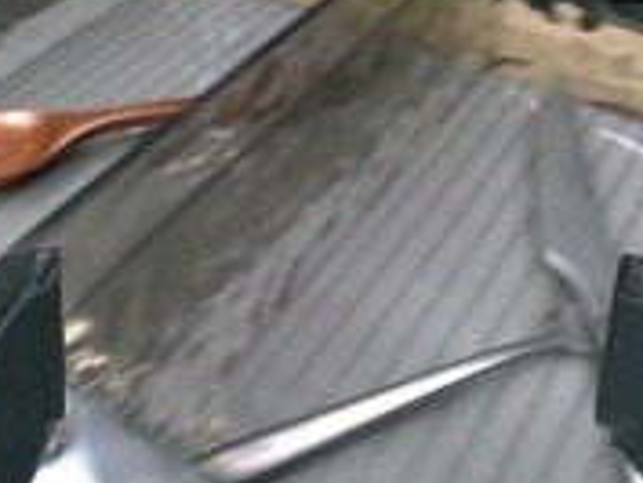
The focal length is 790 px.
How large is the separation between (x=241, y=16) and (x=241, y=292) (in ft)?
0.574

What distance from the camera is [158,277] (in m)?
0.204

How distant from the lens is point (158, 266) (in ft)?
0.664

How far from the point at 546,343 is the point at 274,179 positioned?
0.095 meters

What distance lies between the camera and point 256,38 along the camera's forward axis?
35.2cm

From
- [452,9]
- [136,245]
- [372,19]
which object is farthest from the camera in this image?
[452,9]

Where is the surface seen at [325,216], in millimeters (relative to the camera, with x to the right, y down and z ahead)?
(0, -9, 266)

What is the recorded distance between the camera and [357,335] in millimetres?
244

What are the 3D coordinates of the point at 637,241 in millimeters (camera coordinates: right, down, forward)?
(106, 0, 277)

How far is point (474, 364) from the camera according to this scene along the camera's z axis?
0.235 m

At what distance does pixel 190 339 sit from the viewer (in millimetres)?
228

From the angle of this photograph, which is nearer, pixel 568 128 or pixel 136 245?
pixel 136 245

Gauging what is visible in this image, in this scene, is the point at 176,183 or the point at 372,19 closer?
the point at 176,183

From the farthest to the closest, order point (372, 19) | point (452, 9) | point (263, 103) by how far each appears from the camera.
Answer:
point (452, 9) → point (372, 19) → point (263, 103)

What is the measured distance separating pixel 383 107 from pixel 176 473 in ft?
0.552

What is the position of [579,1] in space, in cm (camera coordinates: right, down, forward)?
(10.0, -9.4, 31.7)

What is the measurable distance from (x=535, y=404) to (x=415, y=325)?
0.042 meters

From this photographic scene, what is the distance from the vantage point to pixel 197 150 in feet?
0.668

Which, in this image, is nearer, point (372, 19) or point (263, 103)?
point (263, 103)

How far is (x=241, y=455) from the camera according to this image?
8.31 inches

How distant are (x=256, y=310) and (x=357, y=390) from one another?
40mm

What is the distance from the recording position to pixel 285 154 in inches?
9.16

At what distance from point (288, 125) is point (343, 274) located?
0.058 metres
